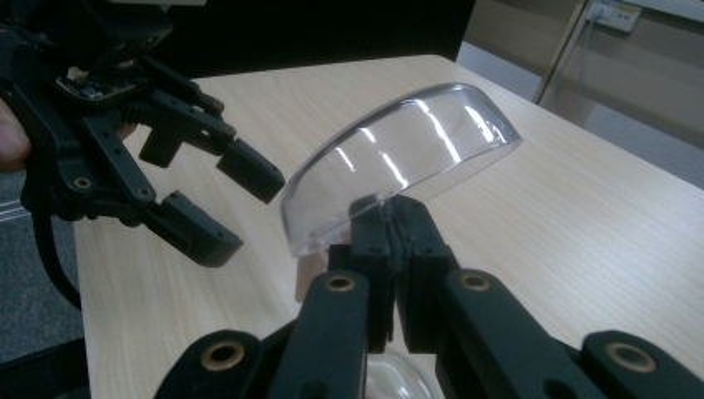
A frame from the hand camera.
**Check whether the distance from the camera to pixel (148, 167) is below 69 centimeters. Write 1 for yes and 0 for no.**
1

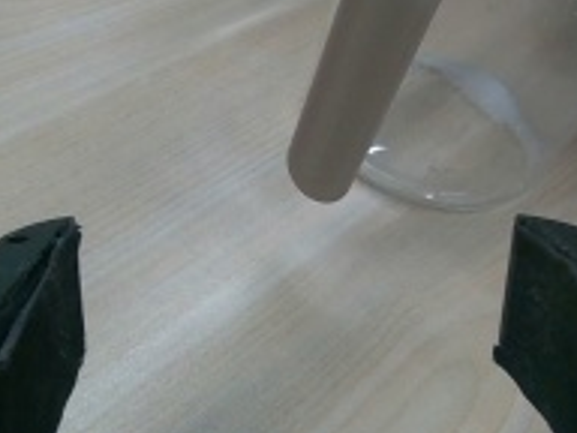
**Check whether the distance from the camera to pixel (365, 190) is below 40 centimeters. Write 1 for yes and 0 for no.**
1

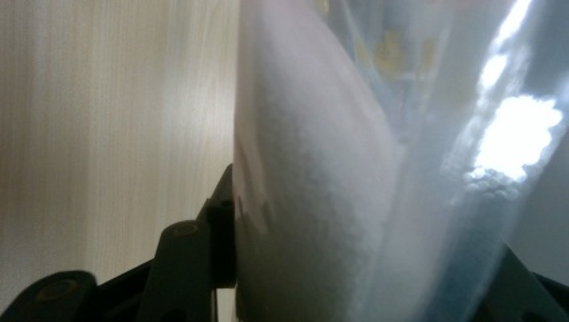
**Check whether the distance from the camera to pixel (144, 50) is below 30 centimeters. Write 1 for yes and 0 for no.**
1

